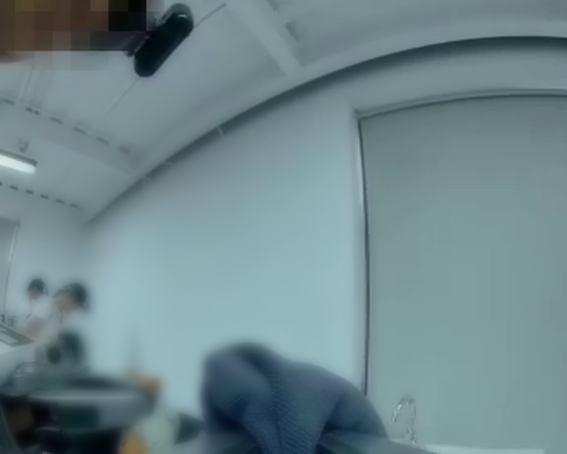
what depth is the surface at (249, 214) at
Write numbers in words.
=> one hundred fifty-four centimetres
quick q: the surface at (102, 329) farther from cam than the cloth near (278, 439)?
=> yes
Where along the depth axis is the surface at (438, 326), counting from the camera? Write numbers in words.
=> eighty-seven centimetres
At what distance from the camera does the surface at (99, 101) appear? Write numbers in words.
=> one hundred eighty-two centimetres
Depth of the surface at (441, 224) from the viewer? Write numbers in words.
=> one hundred four centimetres
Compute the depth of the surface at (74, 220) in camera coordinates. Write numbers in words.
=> three hundred forty-four centimetres
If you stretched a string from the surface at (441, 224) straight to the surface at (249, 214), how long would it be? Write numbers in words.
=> one hundred five centimetres
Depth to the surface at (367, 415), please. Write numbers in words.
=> eight centimetres
